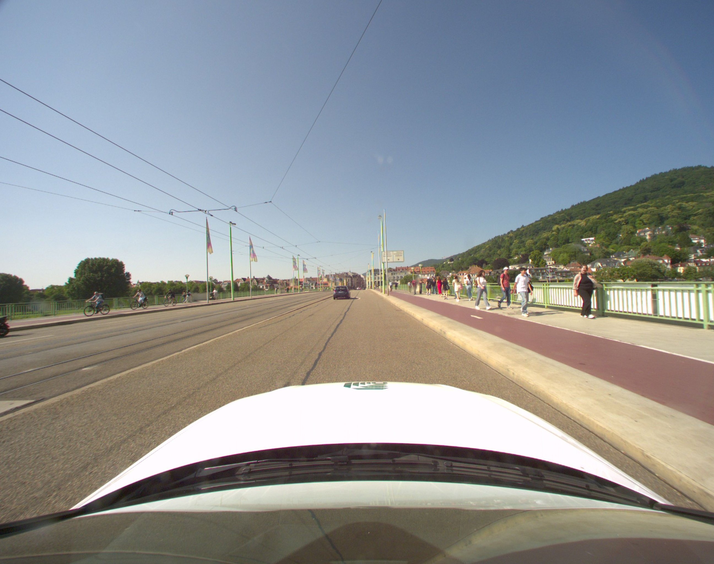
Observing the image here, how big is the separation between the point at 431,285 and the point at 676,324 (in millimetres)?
19443

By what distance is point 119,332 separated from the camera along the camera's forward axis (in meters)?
9.70

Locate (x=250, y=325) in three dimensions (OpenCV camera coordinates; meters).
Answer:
(-4.19, 1.69, 10.08)

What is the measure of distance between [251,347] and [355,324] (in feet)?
13.7

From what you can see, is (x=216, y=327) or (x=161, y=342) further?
(x=216, y=327)

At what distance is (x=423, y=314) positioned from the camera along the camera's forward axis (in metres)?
10.7

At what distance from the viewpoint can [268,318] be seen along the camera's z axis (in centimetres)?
1207

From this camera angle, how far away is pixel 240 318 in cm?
1255

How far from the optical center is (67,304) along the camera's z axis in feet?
66.9

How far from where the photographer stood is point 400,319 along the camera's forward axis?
10877mm

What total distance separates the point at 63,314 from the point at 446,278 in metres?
28.8

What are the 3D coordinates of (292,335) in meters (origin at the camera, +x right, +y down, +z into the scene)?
(-2.06, 1.63, 7.95)

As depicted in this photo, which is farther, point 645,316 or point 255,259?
point 255,259

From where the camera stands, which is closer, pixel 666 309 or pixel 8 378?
pixel 8 378

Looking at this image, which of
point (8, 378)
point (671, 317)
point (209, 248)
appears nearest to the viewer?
point (8, 378)

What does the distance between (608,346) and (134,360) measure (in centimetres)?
933

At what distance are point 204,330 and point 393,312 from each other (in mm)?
8385

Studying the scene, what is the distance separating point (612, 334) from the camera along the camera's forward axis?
5.73 metres

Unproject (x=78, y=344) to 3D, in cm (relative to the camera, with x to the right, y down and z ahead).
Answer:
(-813, 182, 765)

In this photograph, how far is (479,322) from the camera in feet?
26.7

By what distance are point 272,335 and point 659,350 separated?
27.7ft

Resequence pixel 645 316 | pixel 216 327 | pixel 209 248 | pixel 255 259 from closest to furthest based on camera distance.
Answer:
pixel 645 316, pixel 216 327, pixel 209 248, pixel 255 259

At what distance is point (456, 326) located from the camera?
7.73 meters
